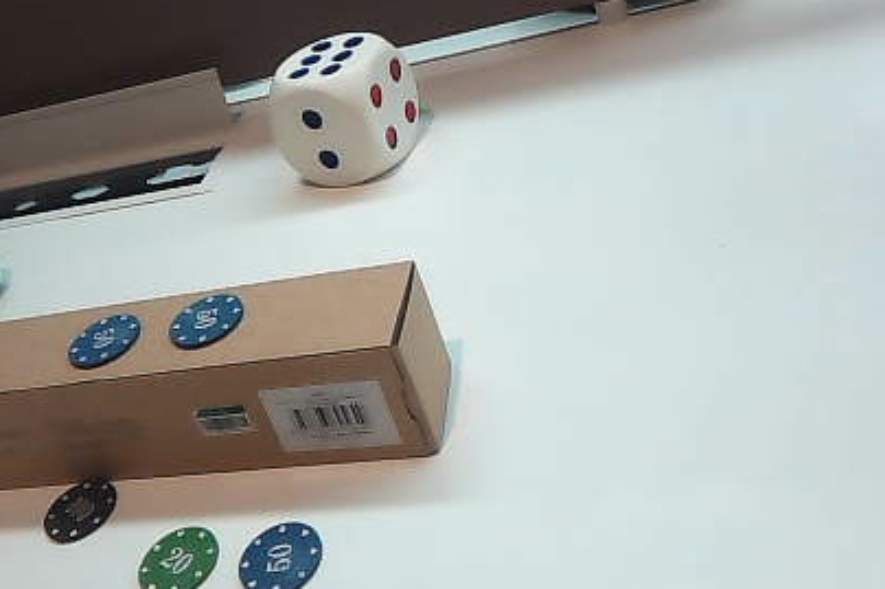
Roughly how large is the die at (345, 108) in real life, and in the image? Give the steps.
Actual span: about 10.6 cm
Endpoints: (270, 121), (417, 97)
Span in pixels = sqrt((417 - 270)^2 + (121 - 97)^2) = 149 px
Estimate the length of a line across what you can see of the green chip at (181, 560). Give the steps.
Actual span: about 3.7 cm
Endpoints: (140, 582), (215, 544)
Span in pixels = sqrt((215 - 140)^2 + (582 - 544)^2) = 84 px
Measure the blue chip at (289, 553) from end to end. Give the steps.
Actual span: about 3.9 cm
Endpoints: (243, 584), (318, 535)
Span in pixels = sqrt((318 - 243)^2 + (584 - 535)^2) = 90 px
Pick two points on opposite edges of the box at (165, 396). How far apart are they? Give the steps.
Actual span: about 9.1 cm
Endpoints: (153, 298), (175, 474)
Span in pixels = sqrt((175 - 153)^2 + (474 - 298)^2) = 177 px
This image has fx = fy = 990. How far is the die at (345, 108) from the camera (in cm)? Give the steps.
Depth = focal length * actual span / span in pixels = 990 * 10.6 / 149 = 70.4 cm
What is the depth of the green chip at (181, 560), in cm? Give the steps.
Depth = focal length * actual span / span in pixels = 990 * 3.7 / 84 = 43.6 cm
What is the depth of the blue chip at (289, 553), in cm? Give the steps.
Depth = focal length * actual span / span in pixels = 990 * 3.9 / 90 = 42.9 cm
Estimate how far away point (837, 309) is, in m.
0.456
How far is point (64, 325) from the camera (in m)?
0.539
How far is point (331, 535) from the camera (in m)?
0.444
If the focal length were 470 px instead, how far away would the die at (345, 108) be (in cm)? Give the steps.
Depth = focal length * actual span / span in pixels = 470 * 10.6 / 149 = 33.4 cm
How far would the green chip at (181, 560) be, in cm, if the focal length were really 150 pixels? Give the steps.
Depth = focal length * actual span / span in pixels = 150 * 3.7 / 84 = 6.6 cm
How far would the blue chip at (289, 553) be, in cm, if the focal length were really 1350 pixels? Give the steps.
Depth = focal length * actual span / span in pixels = 1350 * 3.9 / 90 = 58.5 cm
